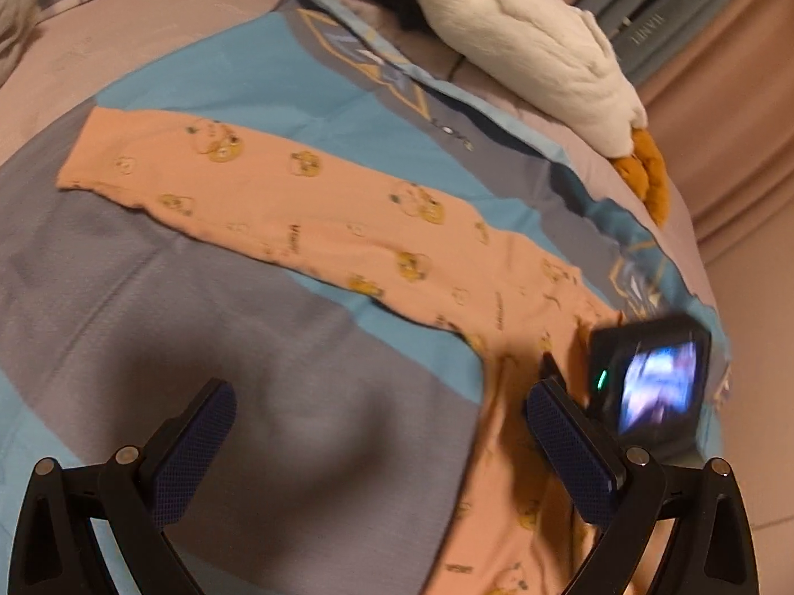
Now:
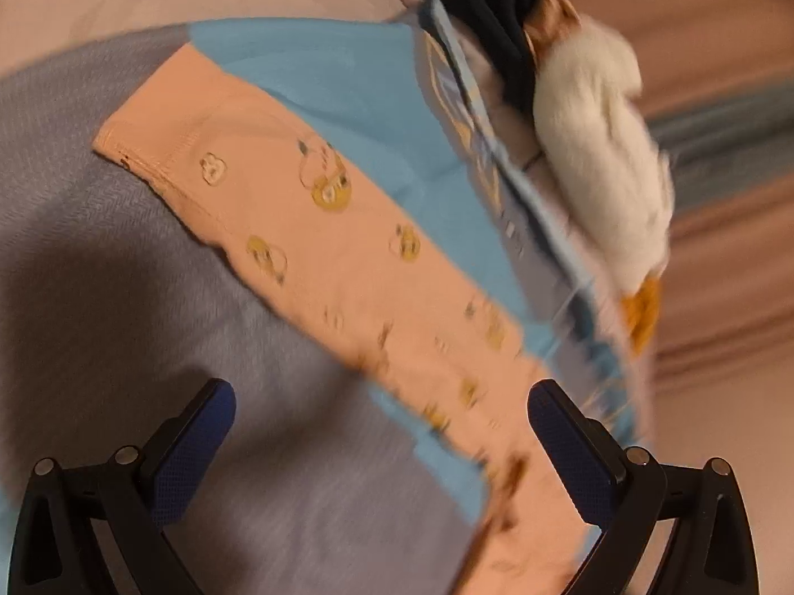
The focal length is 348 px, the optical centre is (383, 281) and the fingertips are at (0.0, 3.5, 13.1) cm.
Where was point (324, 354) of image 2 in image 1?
[237, 256]
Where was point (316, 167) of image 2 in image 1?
[205, 138]
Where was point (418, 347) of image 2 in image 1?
[333, 235]
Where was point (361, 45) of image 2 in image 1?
[236, 44]
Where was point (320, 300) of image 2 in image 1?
[224, 219]
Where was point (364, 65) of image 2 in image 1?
[243, 56]
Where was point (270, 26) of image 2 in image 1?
[150, 68]
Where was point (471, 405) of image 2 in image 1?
[418, 277]
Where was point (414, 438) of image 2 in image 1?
[350, 311]
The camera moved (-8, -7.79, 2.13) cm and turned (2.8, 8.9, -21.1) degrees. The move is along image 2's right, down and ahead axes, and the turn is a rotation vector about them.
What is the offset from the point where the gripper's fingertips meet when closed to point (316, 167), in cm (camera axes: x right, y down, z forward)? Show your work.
Same point in image 1: (205, 138)
Lens distortion: too large to triangulate
Estimated depth ≈ 18.3 cm
Right of the camera ≈ -3.7 cm
Down from the camera ≈ -6.3 cm
Offset = (right, down, depth) - fingertips = (-3.7, -6.3, 18.3) - (0.0, 3.5, 13.1) = (-3.7, -9.8, 5.2) cm
Would the fingertips close on that exact spot? no
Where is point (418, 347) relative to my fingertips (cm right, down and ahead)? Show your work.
Same point in image 1: (333, 235)
Lens distortion: small
Without the rotation = (333, 235) rotated by (-2.8, -8.9, 21.1) degrees = (296, 225)
Parallax in x = 296 - 418 = -122 px
Pixels from centre = 296 - 383 = -87 px
Depth = (focal length * move right - pixels from centre * move ahead) / parallax = (348 * (-8) - (-87) * 2.13) / (-122) = (-2784 - (-185.31)) / (-122) = -2598.69 / (-122) = 21.3 cm
Right of the camera = (x - centre x) * depth / focal length = (418 - 383) * 21.3 / 348 = 2.1 cm
Down from the camera = (y - centre y) * depth / focal length = (347 - 281) * 21.3 / 348 = 4.0 cm
Offset = (right, down, depth) - fingertips = (2.1, 4.0, 21.3) - (0.0, 3.5, 13.1) = (2.1, 0.5, 8.2) cm
Would the fingertips close on that exact spot? no
